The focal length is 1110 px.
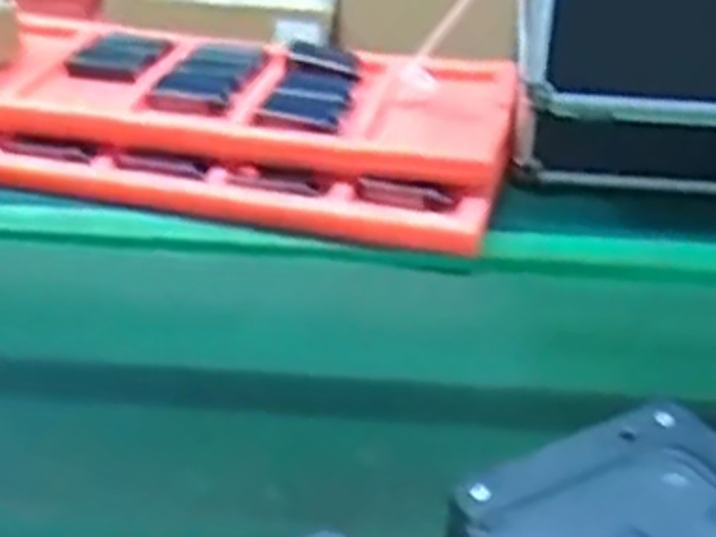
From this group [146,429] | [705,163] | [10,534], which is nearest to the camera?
[10,534]

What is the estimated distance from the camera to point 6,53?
1036 millimetres

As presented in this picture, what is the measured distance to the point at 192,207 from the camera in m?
0.951

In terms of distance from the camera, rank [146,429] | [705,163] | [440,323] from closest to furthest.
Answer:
1. [146,429]
2. [440,323]
3. [705,163]

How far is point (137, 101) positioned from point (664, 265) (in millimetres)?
474

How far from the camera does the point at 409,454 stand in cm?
69.0

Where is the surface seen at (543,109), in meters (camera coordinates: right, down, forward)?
(0.149, -0.127, 0.896)

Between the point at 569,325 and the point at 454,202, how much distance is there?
0.141m

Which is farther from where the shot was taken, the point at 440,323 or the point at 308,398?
the point at 440,323

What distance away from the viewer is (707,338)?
81.9 cm

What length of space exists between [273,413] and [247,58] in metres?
0.449

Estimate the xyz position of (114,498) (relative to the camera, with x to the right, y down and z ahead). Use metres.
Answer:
(-0.146, 0.138, 0.660)

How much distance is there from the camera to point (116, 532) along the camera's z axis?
0.638 metres

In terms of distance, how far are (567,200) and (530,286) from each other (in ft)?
0.459

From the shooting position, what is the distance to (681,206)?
95.5cm

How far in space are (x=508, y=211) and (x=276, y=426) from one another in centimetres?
34.9

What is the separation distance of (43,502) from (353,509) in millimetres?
184

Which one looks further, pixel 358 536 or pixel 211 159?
pixel 211 159

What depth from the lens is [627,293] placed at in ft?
2.754

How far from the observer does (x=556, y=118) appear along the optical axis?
0.912 metres

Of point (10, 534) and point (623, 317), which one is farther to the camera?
point (623, 317)

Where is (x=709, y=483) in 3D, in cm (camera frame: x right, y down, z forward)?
(12.5, 7.6, 39.0)

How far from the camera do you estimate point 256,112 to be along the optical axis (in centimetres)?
96.4
